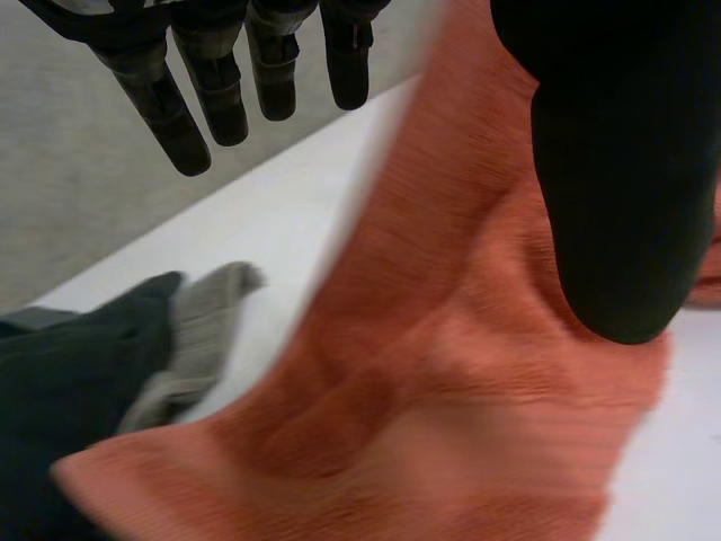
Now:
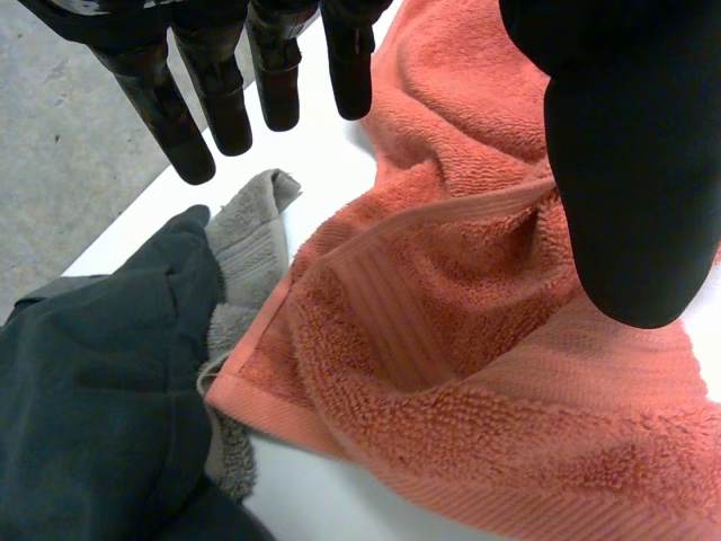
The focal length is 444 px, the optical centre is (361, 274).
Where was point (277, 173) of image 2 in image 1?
[247, 266]
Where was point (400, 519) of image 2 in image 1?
out of view
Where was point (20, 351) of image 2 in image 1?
out of view
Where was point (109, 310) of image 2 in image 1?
[61, 363]
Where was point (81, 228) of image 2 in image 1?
[68, 261]
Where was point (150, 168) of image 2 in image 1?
[148, 220]
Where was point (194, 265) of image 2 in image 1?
[150, 332]
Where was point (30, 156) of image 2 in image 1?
[43, 191]
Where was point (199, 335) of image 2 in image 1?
[133, 400]
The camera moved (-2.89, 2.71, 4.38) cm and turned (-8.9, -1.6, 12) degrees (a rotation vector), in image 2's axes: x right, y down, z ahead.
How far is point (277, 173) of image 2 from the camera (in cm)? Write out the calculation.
Match in image 1: (247, 266)
Lens distortion: small
Corrected for the turn = (247, 266) rotated by (8.9, 1.6, -12) degrees = (253, 220)
Shift in y = 220 - 173 = 47 px
Pixels from centre = 220 - 274 = -54 px
Depth = (focal length · move down - pixels from centre · move ahead) / shift = (444 · 2.71 - (-54) · 4.38) / 47 = (1203.24 - (-236.52)) / 47 = 1439.76 / 47 = 30.6 cm
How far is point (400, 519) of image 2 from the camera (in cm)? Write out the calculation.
Match in image 1: out of view, so can't triangulate
Depth ≈ 15.7 cm
